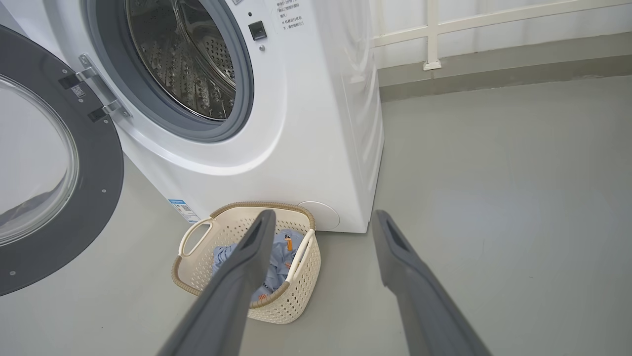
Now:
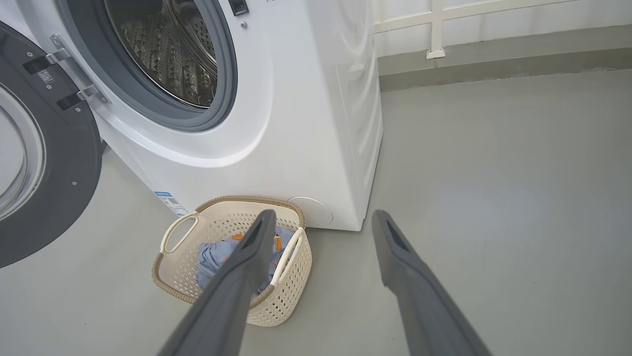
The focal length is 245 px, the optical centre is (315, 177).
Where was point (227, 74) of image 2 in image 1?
[245, 90]
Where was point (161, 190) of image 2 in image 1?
[175, 197]
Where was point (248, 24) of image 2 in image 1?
[265, 48]
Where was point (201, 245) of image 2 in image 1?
[215, 249]
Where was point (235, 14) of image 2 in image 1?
[254, 38]
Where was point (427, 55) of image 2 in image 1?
[424, 67]
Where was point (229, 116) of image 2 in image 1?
[244, 128]
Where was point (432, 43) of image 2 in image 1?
[428, 55]
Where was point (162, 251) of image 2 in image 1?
[180, 254]
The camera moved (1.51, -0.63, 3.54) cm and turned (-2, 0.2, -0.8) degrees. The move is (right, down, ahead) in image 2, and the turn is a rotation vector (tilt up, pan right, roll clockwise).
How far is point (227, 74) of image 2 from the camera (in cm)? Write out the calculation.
Same point in image 1: (245, 90)
Lens distortion: small
With the camera's turn undone = (245, 90) rotated by (2, -0.2, 0.8) degrees = (244, 79)
Parallax in x = 244 - 227 = 17 px
Pixels from centre = 244 - 315 = -71 px
Depth = (focal length · move right - pixels from centre · move ahead) / parallax = (245 · 1.51 - (-71) · 3.54) / 17 = (369.95 - (-251.34)) / 17 = 621.29 / 17 = 36.5 cm
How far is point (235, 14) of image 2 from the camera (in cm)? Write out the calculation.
Same point in image 1: (254, 38)
Lens distortion: small
With the camera's turn undone = (254, 38) rotated by (2, -0.2, 0.8) degrees = (254, 25)
Parallax in x = 254 - 235 = 19 px
Pixels from centre = 254 - 315 = -61 px
Depth = (focal length · move right - pixels from centre · move ahead) / parallax = (245 · 1.51 - (-61) · 3.54) / 19 = (369.95 - (-215.94)) / 19 = 585.89 / 19 = 30.8 cm
